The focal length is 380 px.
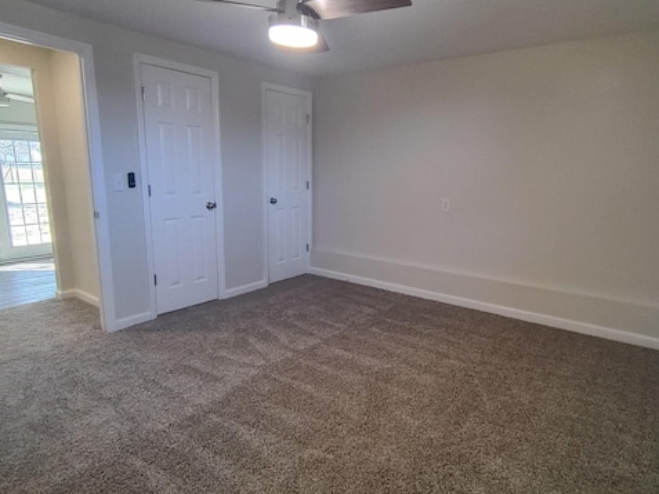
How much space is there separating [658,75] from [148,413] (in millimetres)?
4053

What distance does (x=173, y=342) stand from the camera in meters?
3.08

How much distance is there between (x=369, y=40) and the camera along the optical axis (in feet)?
10.1

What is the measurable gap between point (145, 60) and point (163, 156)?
30.1 inches

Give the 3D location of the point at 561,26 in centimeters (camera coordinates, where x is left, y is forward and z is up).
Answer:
(-166, 261, 157)

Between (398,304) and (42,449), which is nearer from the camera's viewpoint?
(42,449)

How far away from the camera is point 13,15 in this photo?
261 centimetres

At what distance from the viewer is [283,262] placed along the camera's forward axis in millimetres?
4742

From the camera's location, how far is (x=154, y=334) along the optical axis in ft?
10.6

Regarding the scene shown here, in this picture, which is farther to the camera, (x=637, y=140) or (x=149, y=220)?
(x=149, y=220)

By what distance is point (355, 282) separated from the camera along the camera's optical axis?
462cm

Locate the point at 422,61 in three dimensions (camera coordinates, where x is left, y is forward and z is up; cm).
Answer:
(-91, 369, 182)

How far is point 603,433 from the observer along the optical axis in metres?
1.92

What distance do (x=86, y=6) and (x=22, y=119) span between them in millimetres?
4508

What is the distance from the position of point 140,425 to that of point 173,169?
221 centimetres

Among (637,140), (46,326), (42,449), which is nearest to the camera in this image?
(42,449)

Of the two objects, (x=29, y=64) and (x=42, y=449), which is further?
(x=29, y=64)

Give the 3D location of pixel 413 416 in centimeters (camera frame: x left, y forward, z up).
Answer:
(-48, 211, -95)

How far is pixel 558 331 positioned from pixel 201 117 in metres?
3.74

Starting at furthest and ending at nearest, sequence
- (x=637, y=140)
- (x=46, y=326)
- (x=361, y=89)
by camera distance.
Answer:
(x=361, y=89)
(x=46, y=326)
(x=637, y=140)

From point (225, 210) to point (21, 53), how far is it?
7.16 feet

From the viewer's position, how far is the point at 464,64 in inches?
137

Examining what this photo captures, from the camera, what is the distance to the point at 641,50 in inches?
104
